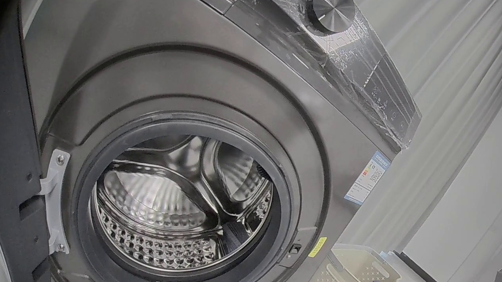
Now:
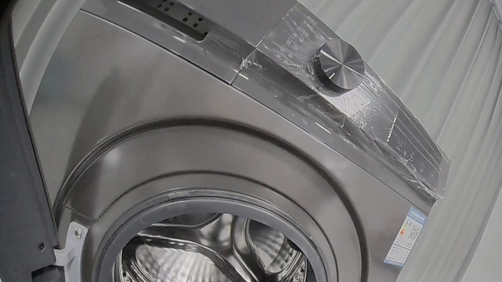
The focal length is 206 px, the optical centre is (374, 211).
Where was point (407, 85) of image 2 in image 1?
[396, 35]
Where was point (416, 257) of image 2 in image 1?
[377, 202]
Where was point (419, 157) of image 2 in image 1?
[392, 106]
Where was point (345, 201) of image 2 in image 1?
[315, 136]
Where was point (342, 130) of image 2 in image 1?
[322, 69]
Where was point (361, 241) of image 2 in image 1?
[326, 175]
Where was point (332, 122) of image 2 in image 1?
[314, 60]
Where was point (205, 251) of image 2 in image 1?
[173, 175]
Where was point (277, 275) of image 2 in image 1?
[242, 203]
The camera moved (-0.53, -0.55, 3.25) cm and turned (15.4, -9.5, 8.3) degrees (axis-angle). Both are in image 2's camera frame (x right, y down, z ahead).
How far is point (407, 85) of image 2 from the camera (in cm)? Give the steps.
Match in image 1: (396, 35)
Lens distortion: too large to triangulate
Depth ≈ 95.7 cm
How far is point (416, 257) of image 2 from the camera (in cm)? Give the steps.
Match in image 1: (377, 202)
Lens distortion: small
With the camera's turn undone = (377, 202) rotated by (-15.4, 9.5, -8.3) degrees = (415, 255)
Parallax in y = 255 − 257 = -2 px, too small to triangulate
Depth ≈ 149.1 cm
